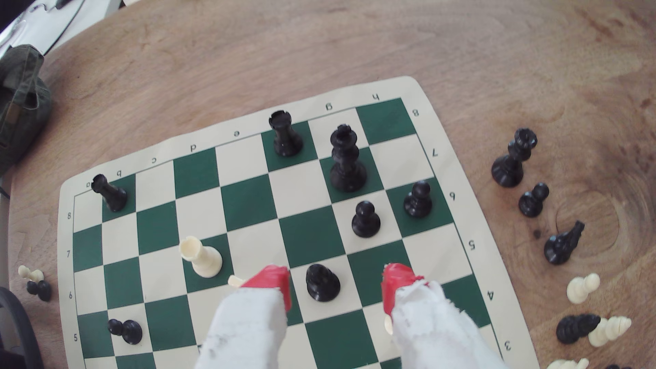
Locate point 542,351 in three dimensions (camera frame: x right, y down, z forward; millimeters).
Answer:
(128, 103, 227)

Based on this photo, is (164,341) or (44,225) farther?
(44,225)

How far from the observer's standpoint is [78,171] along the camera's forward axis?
311 mm

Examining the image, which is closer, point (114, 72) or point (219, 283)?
point (219, 283)

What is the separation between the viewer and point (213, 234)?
0.904 ft

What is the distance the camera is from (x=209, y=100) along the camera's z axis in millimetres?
330

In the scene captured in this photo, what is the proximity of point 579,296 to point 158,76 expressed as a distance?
1.307ft

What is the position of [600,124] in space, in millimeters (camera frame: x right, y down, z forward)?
(224, -60, 298)

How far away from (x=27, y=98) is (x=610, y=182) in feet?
1.821

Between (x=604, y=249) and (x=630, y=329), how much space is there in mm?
70

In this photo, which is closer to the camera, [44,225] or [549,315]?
[549,315]

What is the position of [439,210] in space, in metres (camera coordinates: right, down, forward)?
(0.063, 0.012, 0.274)

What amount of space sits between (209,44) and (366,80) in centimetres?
16.0

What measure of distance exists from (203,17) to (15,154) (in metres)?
0.264

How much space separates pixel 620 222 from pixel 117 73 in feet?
1.591

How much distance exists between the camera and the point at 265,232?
27.4 centimetres

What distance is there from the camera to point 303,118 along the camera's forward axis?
31.5 cm

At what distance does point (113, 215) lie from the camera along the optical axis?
0.287 m

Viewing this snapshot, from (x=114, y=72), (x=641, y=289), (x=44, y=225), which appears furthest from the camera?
(x=114, y=72)

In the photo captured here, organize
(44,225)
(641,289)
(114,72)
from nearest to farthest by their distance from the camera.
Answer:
(641,289) → (44,225) → (114,72)

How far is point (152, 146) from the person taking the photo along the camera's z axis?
1.028 ft

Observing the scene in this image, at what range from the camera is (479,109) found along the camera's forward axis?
310 millimetres

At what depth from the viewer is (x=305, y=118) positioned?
0.315 m
